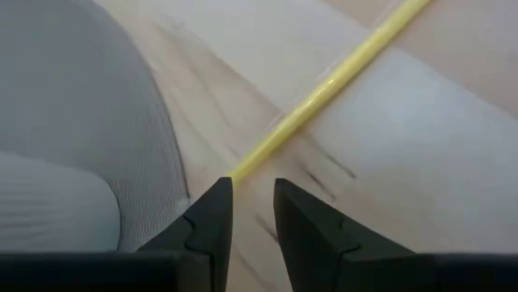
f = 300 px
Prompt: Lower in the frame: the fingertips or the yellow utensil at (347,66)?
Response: The fingertips

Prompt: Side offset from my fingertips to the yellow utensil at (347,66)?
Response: 33 millimetres right

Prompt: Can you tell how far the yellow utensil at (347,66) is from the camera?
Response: Around 108 millimetres

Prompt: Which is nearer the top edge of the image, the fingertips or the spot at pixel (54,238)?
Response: The fingertips

